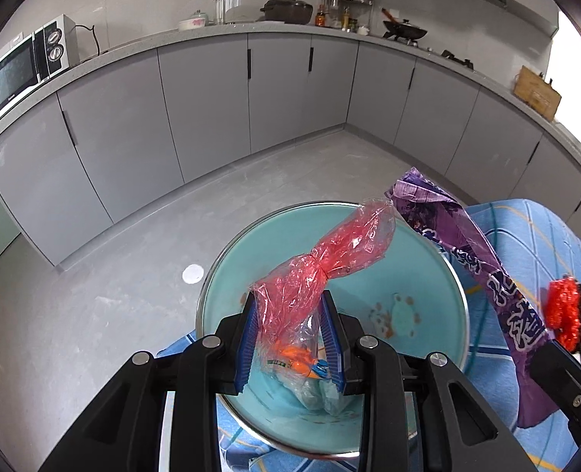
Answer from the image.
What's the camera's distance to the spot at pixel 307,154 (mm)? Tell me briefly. Looks like 1414 millimeters.
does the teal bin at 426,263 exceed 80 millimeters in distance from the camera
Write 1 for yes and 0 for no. 1
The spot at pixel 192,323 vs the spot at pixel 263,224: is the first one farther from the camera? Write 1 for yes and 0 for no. 1
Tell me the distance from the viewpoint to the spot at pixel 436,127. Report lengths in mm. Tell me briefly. 1118 millimeters or so.
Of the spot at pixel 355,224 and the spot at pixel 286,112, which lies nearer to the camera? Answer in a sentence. It's the spot at pixel 355,224.
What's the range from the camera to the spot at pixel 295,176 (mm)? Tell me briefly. 1268 millimeters or so.
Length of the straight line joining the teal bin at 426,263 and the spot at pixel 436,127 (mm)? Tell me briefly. Close to 1355 millimeters.
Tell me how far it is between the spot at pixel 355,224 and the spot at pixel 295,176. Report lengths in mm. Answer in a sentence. That's roughly 1178 millimeters.
